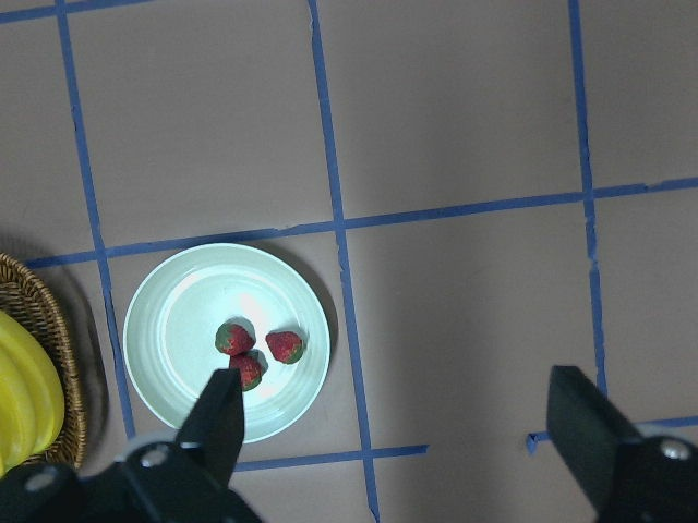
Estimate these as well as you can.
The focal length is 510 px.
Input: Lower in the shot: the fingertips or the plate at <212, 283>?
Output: The fingertips
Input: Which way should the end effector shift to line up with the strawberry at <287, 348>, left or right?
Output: Left
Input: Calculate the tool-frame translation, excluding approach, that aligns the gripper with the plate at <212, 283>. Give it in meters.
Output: Left by 0.160 m, down by 0.054 m
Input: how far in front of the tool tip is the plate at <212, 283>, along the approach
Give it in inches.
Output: 12.9 in
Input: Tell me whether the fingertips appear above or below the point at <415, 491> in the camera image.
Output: Above
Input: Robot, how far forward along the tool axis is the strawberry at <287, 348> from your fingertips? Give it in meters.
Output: 0.298 m
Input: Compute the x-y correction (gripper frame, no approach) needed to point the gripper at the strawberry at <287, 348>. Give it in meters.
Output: Left by 0.084 m, down by 0.108 m
